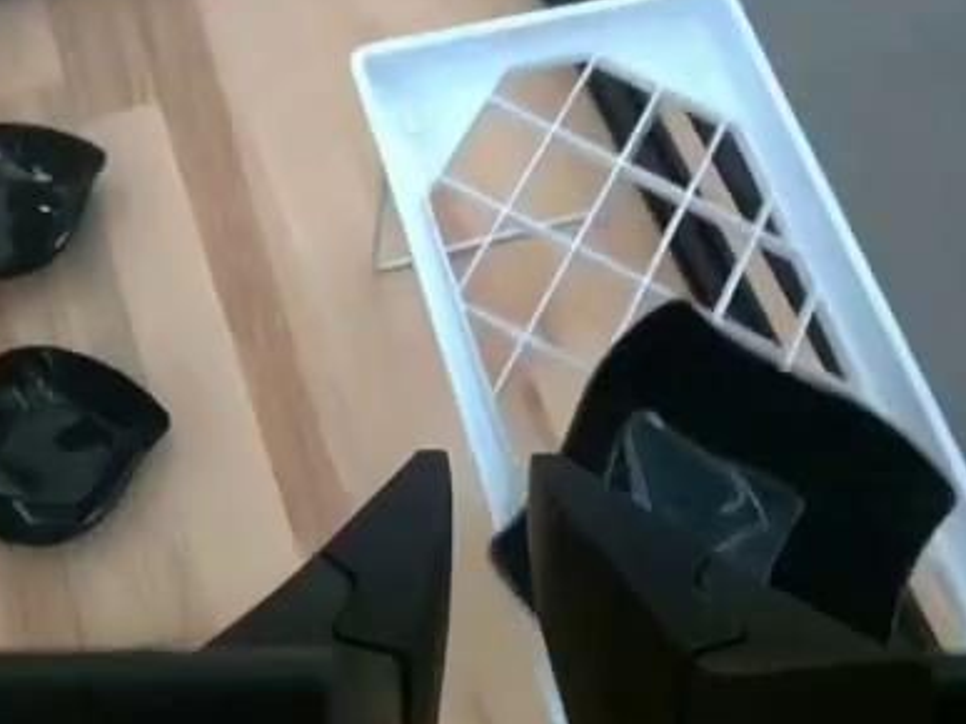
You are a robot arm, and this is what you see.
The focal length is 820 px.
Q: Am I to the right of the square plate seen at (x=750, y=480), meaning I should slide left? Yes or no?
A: No.
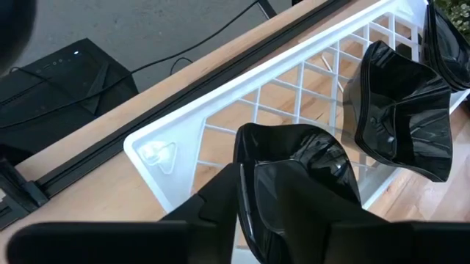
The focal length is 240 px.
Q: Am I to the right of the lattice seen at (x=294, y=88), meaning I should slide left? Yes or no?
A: No.
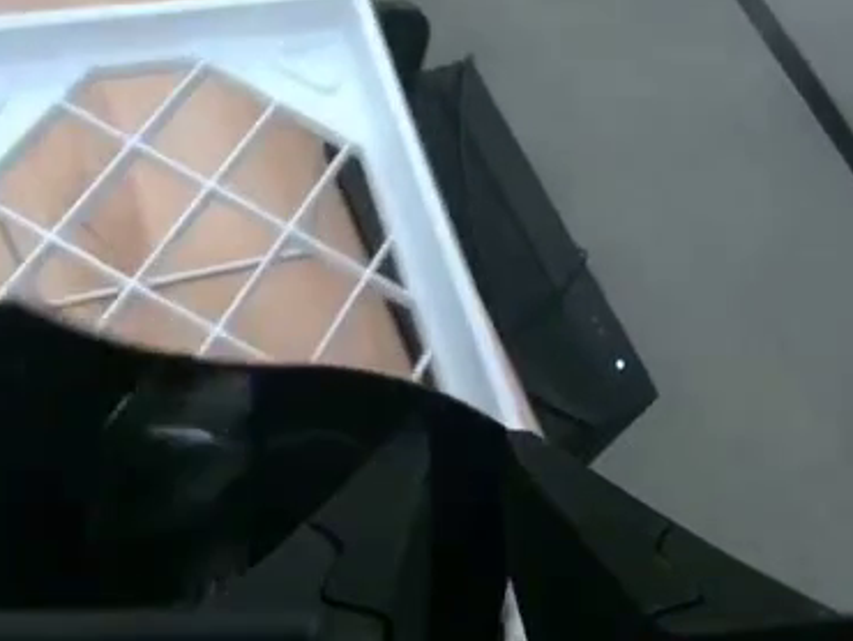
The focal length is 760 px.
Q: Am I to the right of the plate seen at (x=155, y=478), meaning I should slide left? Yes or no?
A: Yes.
